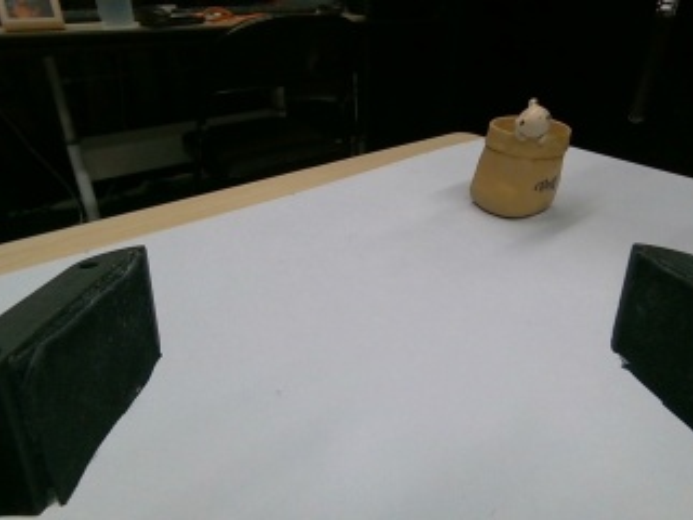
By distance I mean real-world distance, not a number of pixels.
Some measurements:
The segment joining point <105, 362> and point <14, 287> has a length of 33.6 centimeters.
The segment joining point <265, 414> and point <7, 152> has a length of 181.4 centimeters.
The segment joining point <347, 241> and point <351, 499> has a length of 23.4 centimeters.
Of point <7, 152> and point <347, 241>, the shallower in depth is point <347, 241>.
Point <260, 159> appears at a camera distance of 126.8 centimeters.
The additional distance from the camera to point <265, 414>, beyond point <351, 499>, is 4.0 centimeters.
